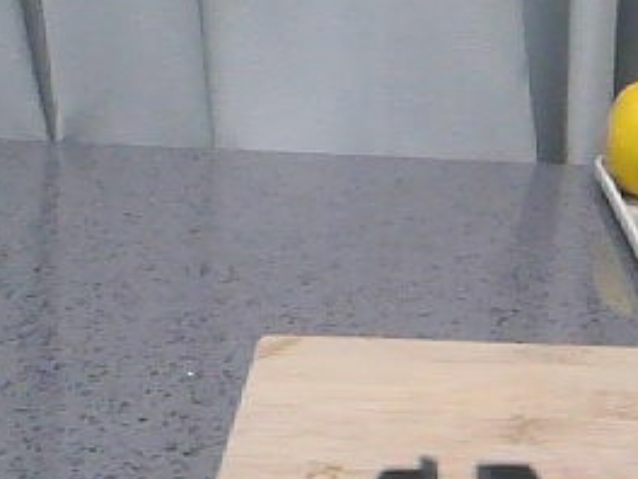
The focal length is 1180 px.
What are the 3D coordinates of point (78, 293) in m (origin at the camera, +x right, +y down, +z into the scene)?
(-0.091, 0.021, 0.468)

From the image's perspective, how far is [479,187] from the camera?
632 mm

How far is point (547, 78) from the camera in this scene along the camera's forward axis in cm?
69.0

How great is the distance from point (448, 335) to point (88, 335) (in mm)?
128

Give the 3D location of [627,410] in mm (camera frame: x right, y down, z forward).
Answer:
(90, 50, 337)

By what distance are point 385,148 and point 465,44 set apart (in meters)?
0.076

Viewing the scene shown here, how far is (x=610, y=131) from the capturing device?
0.605 metres

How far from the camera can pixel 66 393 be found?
0.383 m

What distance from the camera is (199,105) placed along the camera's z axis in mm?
688

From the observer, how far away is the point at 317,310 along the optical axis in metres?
0.455

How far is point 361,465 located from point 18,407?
0.404 feet

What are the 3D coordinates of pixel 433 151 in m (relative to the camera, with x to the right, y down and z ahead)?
(0.067, -0.052, 0.691)

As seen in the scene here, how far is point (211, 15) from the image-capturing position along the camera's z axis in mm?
677

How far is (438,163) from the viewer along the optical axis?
683 millimetres

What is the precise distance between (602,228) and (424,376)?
0.778ft

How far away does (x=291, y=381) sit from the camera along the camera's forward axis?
0.352 m
